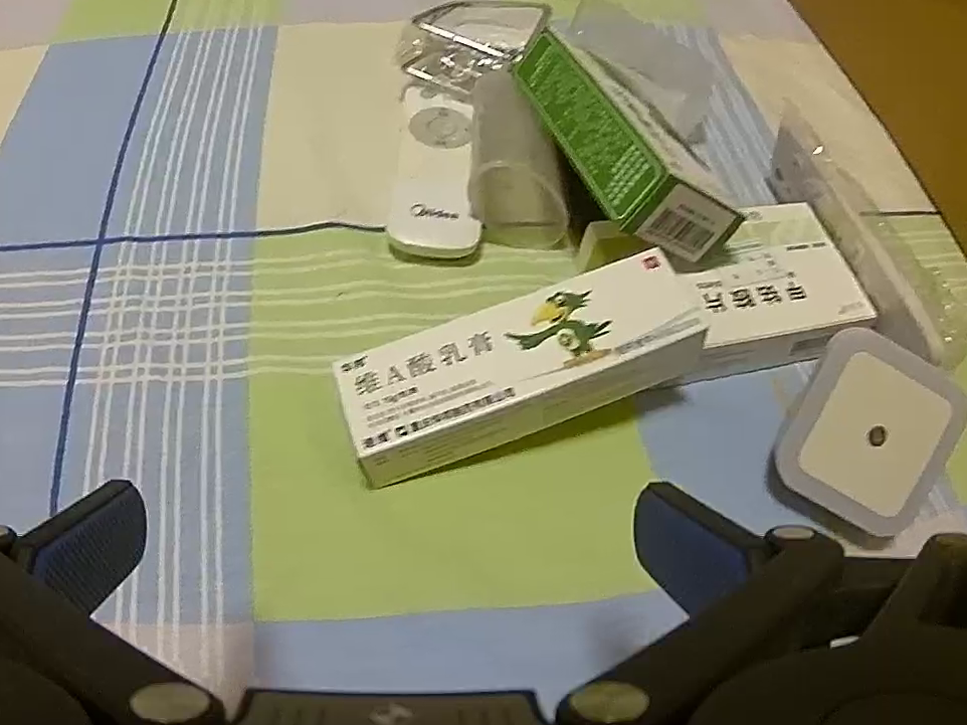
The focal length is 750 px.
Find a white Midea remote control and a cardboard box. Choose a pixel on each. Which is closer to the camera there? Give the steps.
White Midea remote control: pixel (433, 224), depth ≈ 31.4 cm
Cardboard box: pixel (449, 392), depth ≈ 24.1 cm
Compare the depths: 24.1 < 31.4
Closer: cardboard box
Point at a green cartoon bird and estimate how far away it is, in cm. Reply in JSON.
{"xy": [556, 311], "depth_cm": 25.1}
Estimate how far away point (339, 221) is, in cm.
33.1
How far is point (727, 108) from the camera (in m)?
0.401
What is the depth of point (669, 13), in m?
0.462
